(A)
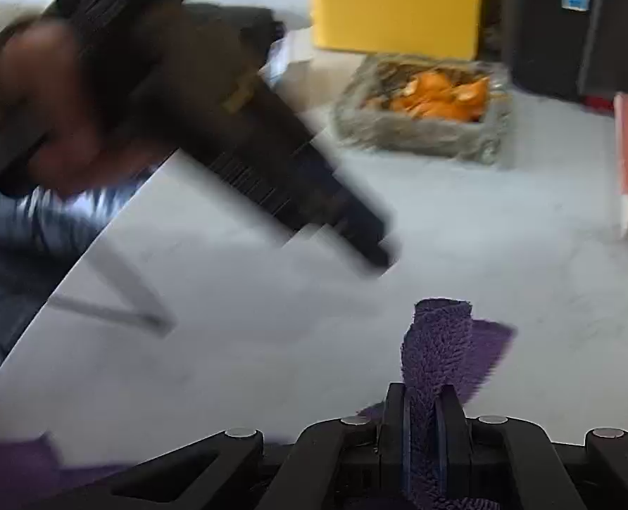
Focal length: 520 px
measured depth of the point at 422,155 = 40.9 cm.
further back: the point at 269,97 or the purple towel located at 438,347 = The point at 269,97.
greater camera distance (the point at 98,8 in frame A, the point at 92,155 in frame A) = The point at 92,155 in frame A.
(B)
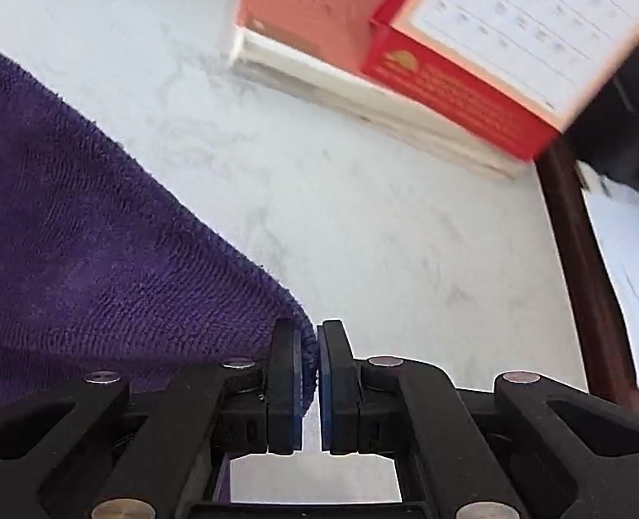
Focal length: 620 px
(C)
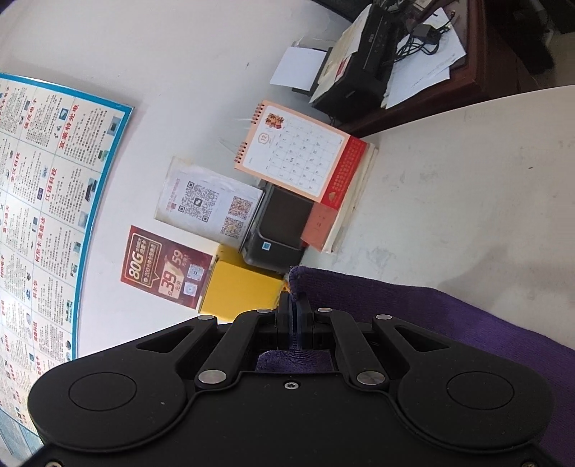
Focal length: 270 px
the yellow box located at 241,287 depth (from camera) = 79.1 cm.
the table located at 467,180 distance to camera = 29.0 cm.
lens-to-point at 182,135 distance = 89.6 cm.
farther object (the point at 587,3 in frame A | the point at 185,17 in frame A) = The point at 587,3 in frame A.
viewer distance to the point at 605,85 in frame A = 42.0 cm.
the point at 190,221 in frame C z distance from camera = 78.3 cm.
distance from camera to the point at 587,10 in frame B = 38.5 cm.
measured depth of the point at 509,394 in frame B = 8.8 cm.
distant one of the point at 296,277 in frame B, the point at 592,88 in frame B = The point at 592,88 in frame B.
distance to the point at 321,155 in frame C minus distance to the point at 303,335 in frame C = 44.9 cm.
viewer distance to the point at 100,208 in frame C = 86.4 cm.
